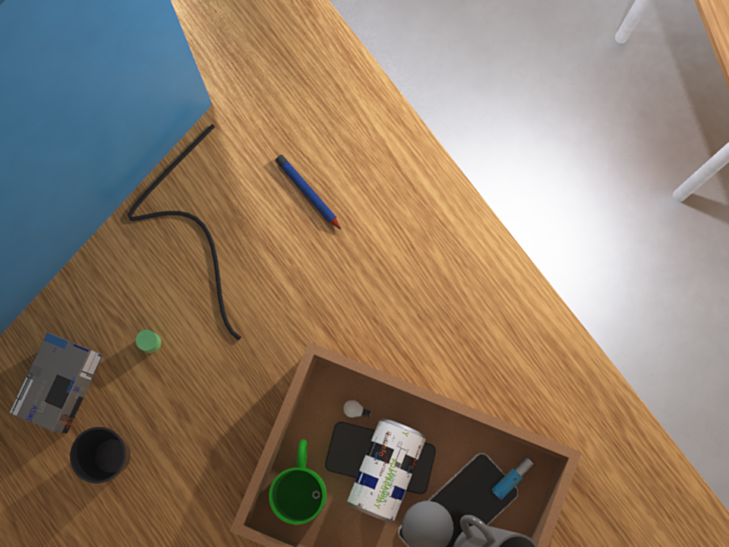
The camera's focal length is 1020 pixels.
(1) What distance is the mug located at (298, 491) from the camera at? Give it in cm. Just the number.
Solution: 137
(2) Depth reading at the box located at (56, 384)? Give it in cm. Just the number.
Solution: 133
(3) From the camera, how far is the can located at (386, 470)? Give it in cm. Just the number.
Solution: 131
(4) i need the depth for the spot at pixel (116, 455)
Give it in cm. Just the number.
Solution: 138
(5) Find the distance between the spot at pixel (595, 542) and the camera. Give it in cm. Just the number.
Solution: 137
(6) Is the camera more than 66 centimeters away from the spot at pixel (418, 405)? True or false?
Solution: true
